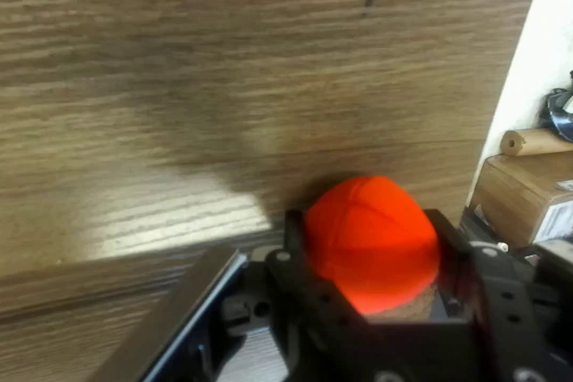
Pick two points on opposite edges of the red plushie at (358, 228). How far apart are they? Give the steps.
Real size ≈ 5.0 cm
Edge pixels: (326, 192), (417, 296)
Size in pixels = sqrt((417 - 326)^2 + (296 - 192)^2) = 138 px
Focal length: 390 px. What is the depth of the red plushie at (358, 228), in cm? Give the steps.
Depth = focal length * real size / size in pixels = 390 * 5.0 / 138 = 14.1 cm
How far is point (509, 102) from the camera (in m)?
1.182
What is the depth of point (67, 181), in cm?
12.8
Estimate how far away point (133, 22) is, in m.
0.109
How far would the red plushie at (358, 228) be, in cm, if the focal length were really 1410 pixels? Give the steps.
Depth = focal length * real size / size in pixels = 1410 * 5.0 / 138 = 51.1 cm
